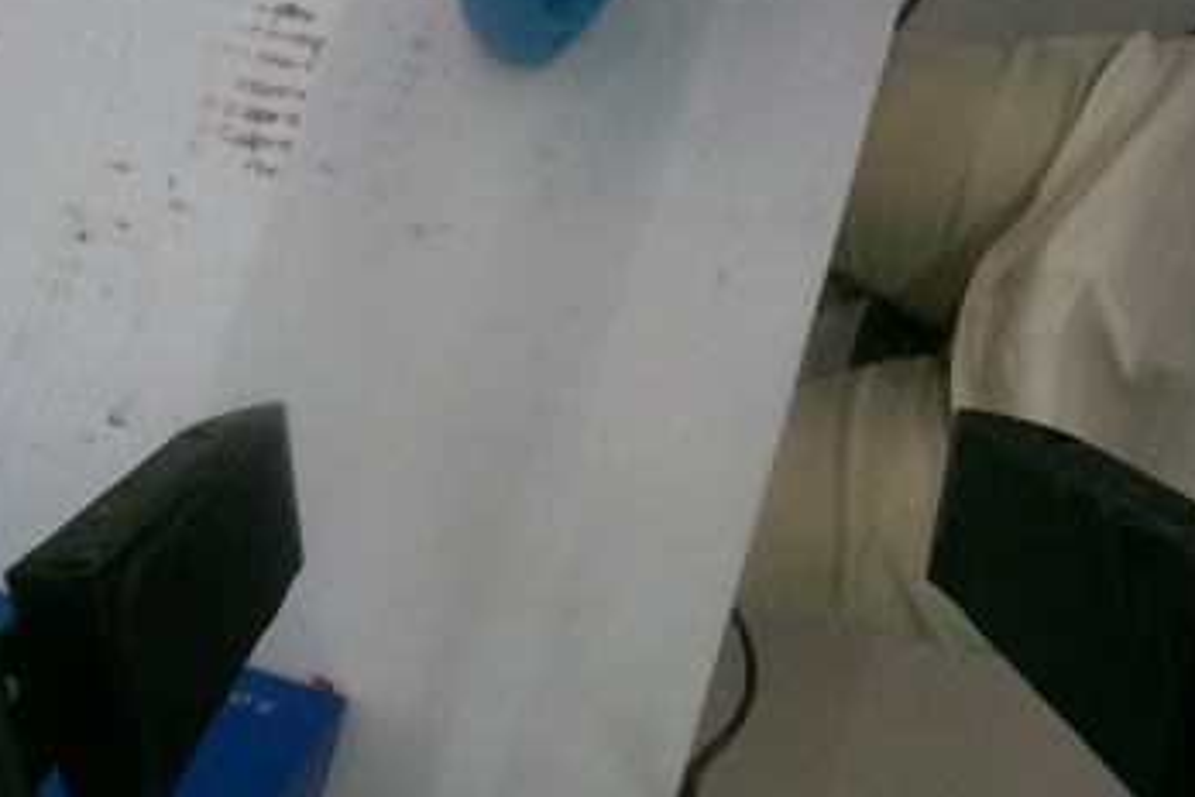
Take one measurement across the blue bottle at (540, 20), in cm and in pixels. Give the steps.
True size ≈ 4.8 cm
Edge pixels: (468, 20), (592, 20)
Apparent size = 592 - 468 = 124 px
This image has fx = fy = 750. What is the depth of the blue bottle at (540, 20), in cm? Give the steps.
Distance from the camera = focal length * true size / apparent size = 750 * 4.8 / 124 = 29.0 cm
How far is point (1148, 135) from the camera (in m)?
0.38
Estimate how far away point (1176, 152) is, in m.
0.38
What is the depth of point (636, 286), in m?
0.30
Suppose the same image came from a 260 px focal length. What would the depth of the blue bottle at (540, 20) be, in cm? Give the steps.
Distance from the camera = focal length * true size / apparent size = 260 * 4.8 / 124 = 10.1 cm
